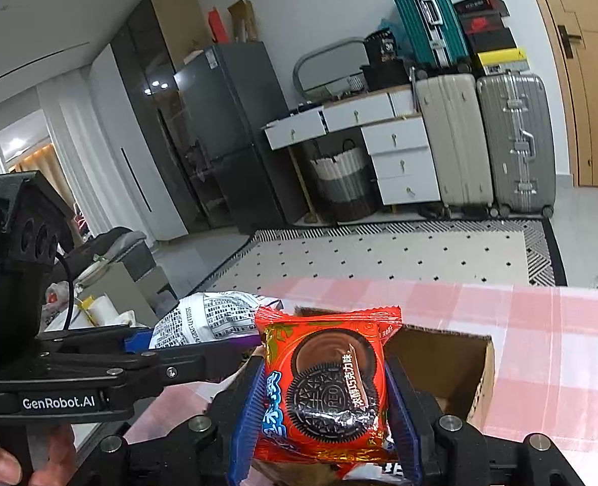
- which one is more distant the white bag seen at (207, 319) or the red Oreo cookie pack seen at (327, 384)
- the white bag
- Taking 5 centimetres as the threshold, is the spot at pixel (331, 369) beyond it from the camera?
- yes
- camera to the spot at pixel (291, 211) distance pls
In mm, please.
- 2202 millimetres
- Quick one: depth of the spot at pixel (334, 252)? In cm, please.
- 163.8 centimetres
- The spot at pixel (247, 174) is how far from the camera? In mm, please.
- 2128 millimetres
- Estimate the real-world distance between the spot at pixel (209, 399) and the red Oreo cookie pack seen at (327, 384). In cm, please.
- 35.3 centimetres
